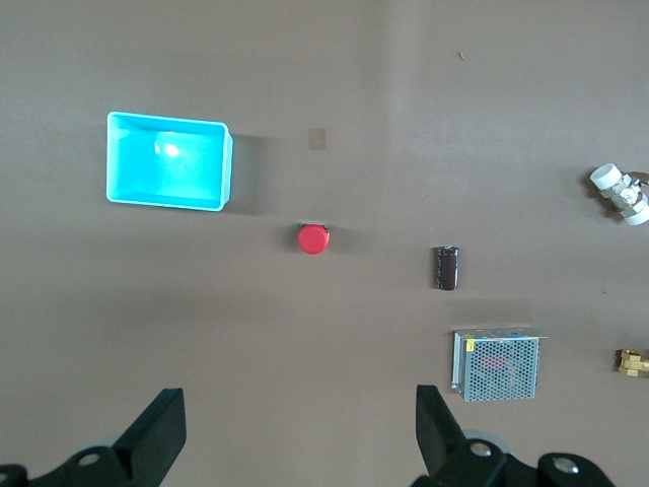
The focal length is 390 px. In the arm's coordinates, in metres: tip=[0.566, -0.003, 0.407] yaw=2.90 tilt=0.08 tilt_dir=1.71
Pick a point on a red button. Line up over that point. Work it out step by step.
Red button: pixel (313, 237)
Spot straight below the gripper: (311, 252)
Gap right in the picture ≈ 0.004 m
Gap up in the picture ≈ 0.018 m
Picture right, in the arm's axes = (cos(yaw), sin(yaw)) = (cos(2.90), sin(2.90)) = (-0.971, 0.239)
Picture up, in the arm's axes = (-sin(yaw), cos(yaw)) = (-0.239, -0.971)
Move = gap right * picture right + gap up * picture up = 0.004 * (-0.971, 0.239) + 0.018 * (-0.239, -0.971) = (-0.008, -0.017) m
Target = tip + move = (0.566, -0.003) + (-0.008, -0.017) = (0.558, -0.020) m
Length of the move = sqrt((-0.008)^2 + (-0.017)^2) = 0.019 m
Lined up before the move (within 0.02 m)? 0.019 < 0.02, so yes
